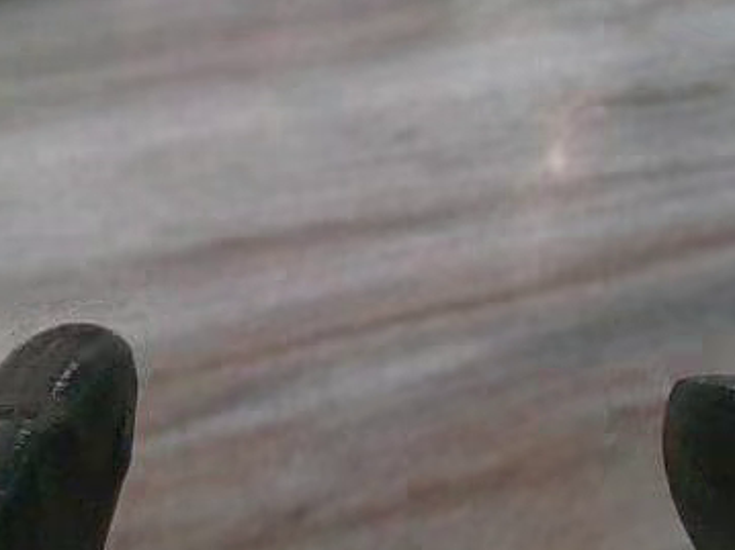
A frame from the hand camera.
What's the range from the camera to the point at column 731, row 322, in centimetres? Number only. 17.0
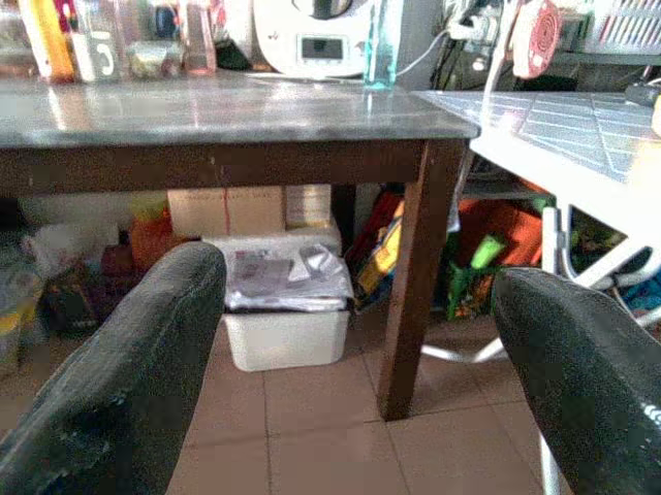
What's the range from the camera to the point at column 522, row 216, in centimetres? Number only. 111.3
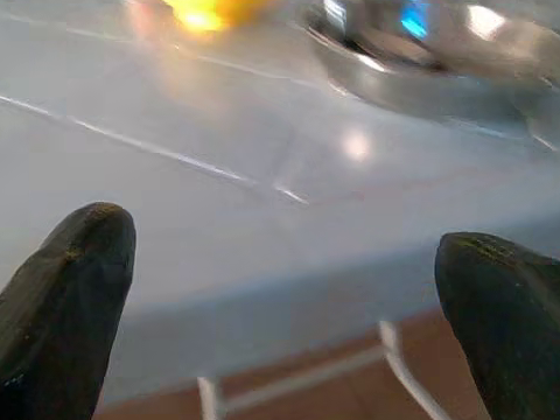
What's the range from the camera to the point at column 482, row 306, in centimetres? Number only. 8.5
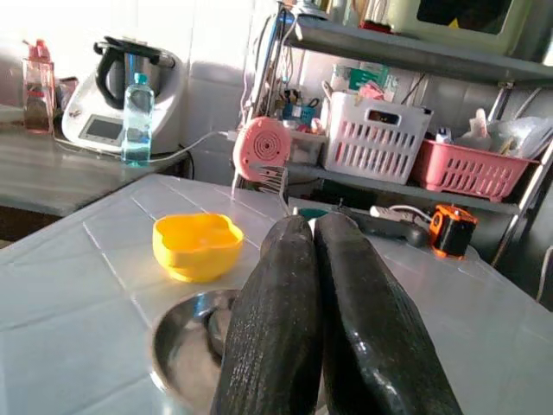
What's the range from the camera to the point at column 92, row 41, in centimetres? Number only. 114.4
